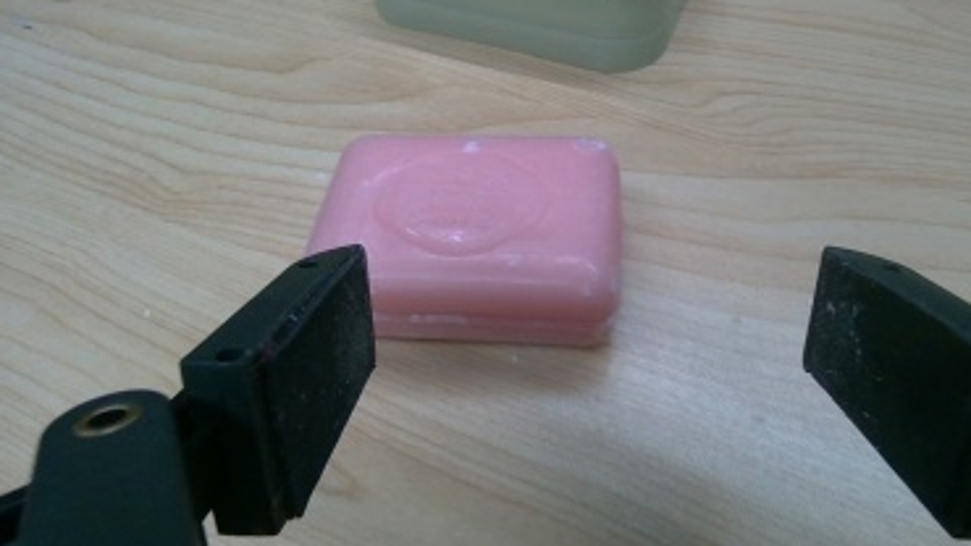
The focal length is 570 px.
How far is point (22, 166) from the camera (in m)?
0.20
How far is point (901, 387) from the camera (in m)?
0.08
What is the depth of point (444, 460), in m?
0.14
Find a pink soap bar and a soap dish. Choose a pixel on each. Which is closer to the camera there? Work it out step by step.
Pink soap bar: at (478, 216), depth ≈ 14.0 cm
Soap dish: at (568, 1), depth ≈ 19.3 cm
Compare the depths: 14.0 < 19.3
Closer to the camera: pink soap bar
